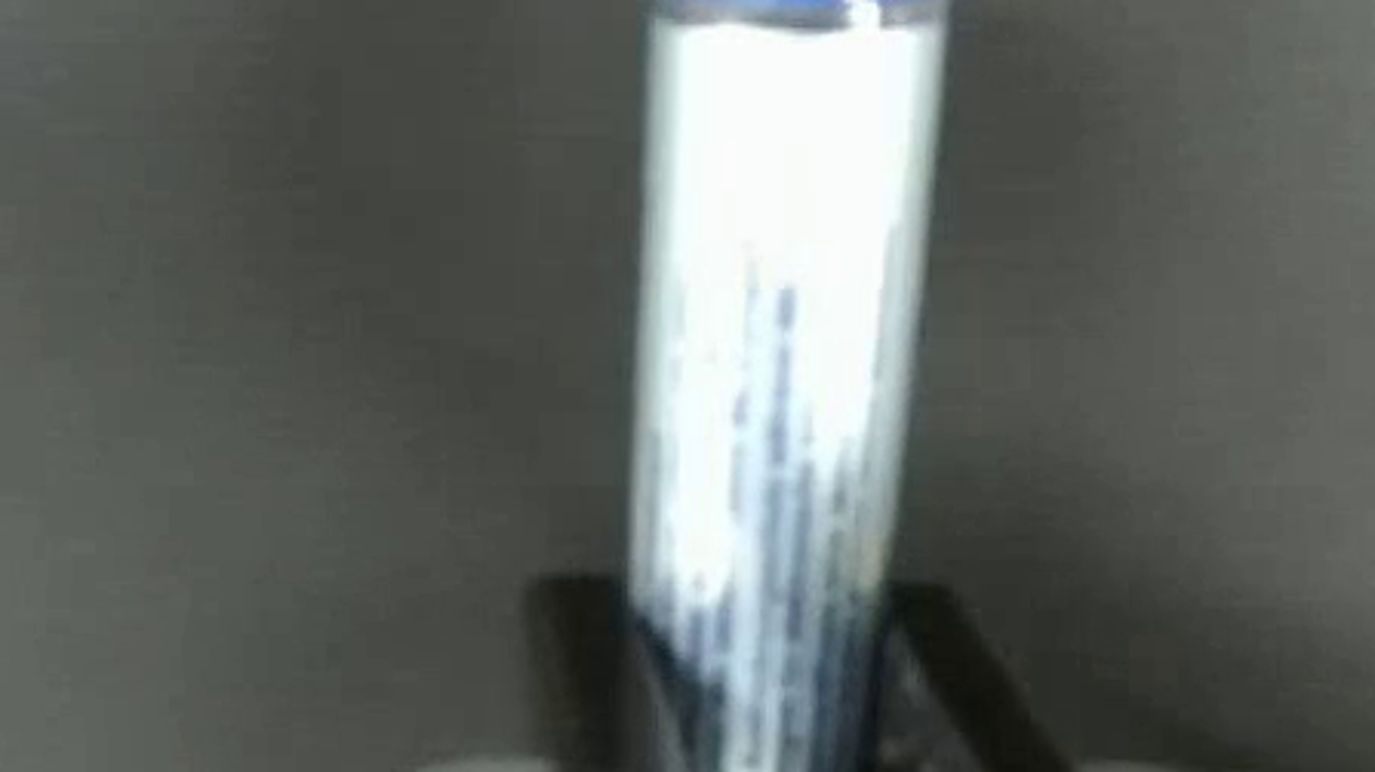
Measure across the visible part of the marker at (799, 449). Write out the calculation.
Real size ~ 1.8 cm
Opposite edges: (633, 435), (900, 458)
Apparent size = sqrt((900 - 633)**2 + (458 - 435)**2) = 268 px
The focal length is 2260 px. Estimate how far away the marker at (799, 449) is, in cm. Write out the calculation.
Depth = focal length * real size / apparent size = 2260 * 1.8 / 268 = 15.2 cm
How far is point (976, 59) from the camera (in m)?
0.186
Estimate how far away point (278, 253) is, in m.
0.198
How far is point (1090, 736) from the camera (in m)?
0.210
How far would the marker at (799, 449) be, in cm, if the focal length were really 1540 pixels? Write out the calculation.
Depth = focal length * real size / apparent size = 1540 * 1.8 / 268 = 10.3 cm
